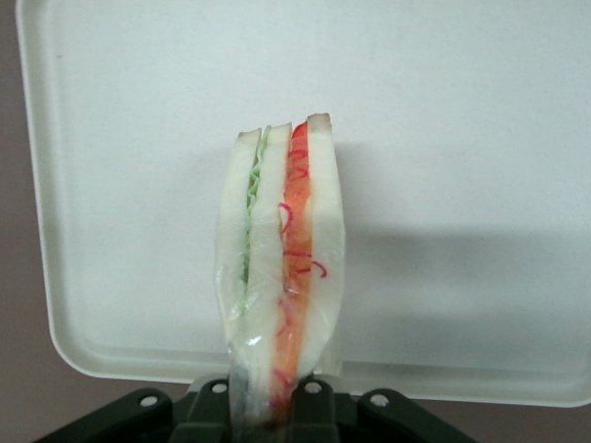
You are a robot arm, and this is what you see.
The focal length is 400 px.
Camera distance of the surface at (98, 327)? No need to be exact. It's about 28 cm away.
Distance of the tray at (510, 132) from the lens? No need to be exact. Maybe 23 cm.
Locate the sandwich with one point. (281, 266)
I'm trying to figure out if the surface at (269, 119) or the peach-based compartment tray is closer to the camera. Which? I can't tell, because I don't see any peach-based compartment tray.
